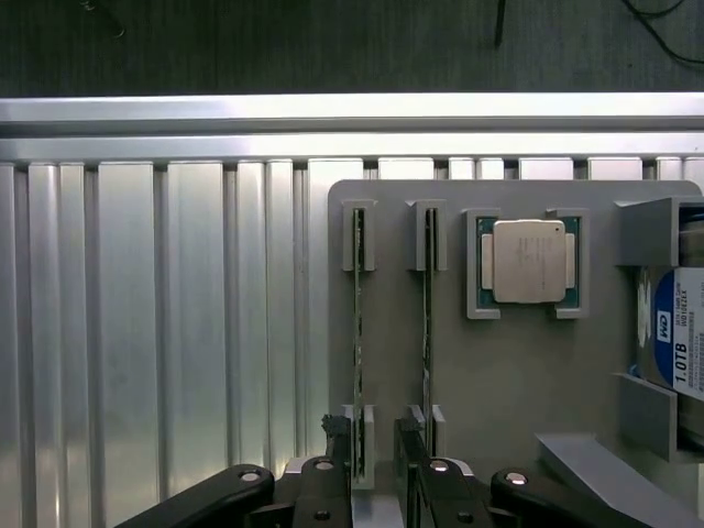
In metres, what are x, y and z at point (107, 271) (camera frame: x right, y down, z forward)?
(-0.138, 0.001, 0.243)

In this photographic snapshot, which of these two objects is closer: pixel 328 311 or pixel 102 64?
pixel 328 311

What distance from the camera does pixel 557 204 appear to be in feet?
0.780

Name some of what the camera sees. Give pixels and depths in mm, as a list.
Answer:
- ribbed aluminium table (132, 330): 244 mm
- flat grey plastic holder plate (517, 386): 238 mm
- square silver-lidded processor chip (529, 261): 223 mm
- blue-and-white-labelled hard drive (675, 341): 204 mm

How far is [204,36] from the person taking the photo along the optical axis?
1071mm

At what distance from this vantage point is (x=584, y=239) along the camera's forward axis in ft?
0.737

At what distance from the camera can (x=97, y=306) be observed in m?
0.244

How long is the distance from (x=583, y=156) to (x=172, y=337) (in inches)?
10.09

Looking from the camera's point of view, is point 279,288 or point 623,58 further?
point 623,58

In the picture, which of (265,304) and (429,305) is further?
(265,304)

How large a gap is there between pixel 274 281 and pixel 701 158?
0.254 meters

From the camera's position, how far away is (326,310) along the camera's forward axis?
24.3 centimetres

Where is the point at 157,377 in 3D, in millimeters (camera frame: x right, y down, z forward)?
(-110, 62, 245)

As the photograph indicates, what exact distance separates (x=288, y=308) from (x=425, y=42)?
3.454ft

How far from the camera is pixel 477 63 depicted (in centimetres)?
108.8

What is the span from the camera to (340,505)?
0.291 ft

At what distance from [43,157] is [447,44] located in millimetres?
1069

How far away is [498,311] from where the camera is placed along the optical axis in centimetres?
22.6
